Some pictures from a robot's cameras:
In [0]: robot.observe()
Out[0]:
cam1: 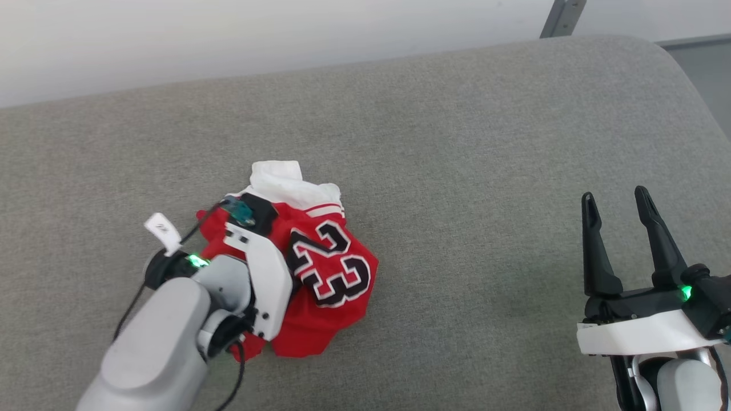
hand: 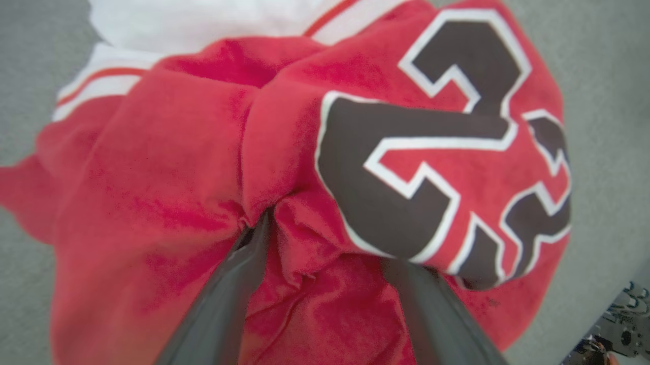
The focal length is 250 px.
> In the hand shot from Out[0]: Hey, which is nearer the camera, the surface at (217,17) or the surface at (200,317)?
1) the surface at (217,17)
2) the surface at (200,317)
2) the surface at (200,317)
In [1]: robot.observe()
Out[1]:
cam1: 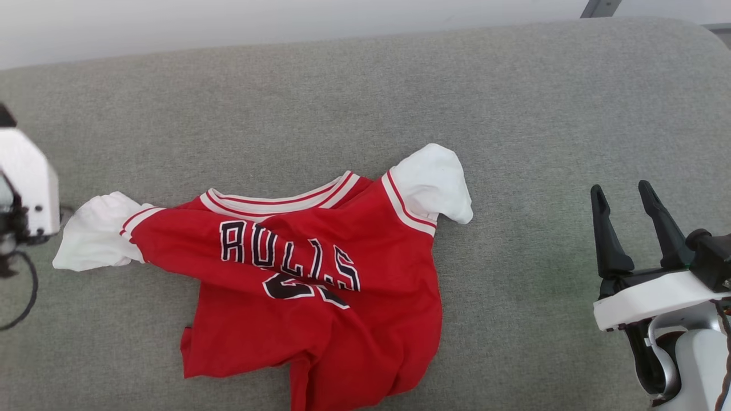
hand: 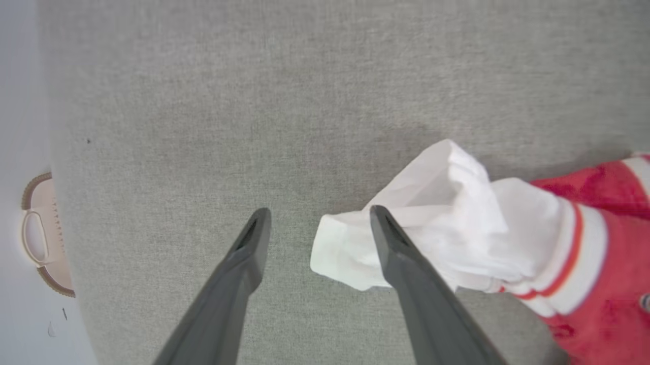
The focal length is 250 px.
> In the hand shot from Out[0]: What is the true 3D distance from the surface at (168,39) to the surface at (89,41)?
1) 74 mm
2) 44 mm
2) 44 mm
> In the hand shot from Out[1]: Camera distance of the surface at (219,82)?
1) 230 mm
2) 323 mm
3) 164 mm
3) 164 mm
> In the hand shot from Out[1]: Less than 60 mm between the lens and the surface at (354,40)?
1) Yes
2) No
2) No
